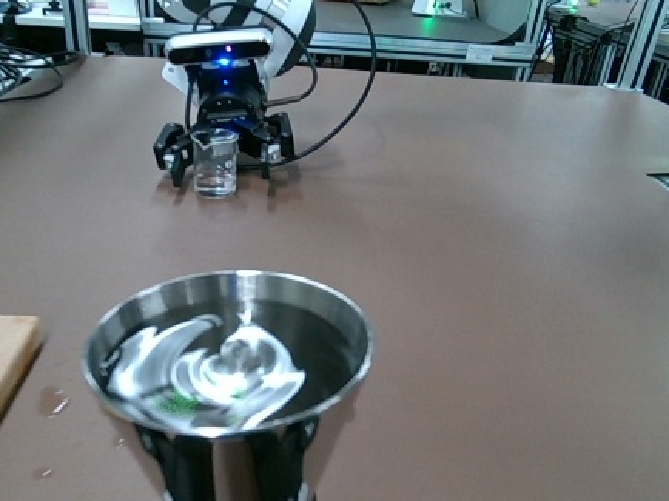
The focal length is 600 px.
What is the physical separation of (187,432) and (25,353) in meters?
0.317

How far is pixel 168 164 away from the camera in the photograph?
633mm

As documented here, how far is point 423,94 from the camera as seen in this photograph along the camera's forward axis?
1154mm

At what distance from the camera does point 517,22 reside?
2055 millimetres

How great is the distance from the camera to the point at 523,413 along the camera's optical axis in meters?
0.365

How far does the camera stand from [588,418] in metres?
0.367

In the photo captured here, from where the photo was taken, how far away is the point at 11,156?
0.684 metres

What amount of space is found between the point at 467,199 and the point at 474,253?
5.44 inches

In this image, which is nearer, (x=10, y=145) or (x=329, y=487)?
(x=329, y=487)

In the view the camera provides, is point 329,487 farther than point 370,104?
No

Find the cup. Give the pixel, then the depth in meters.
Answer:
(230, 355), 0.116 meters

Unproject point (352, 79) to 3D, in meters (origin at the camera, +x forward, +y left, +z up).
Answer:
(1.211, -0.033, 0.337)

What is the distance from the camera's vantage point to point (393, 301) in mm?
469

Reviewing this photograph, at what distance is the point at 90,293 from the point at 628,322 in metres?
0.413

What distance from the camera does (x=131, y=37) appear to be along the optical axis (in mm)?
1838

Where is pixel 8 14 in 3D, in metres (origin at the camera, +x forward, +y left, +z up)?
(1.721, 0.955, 0.692)

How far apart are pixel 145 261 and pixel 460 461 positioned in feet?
0.981

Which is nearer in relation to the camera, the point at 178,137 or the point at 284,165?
the point at 178,137
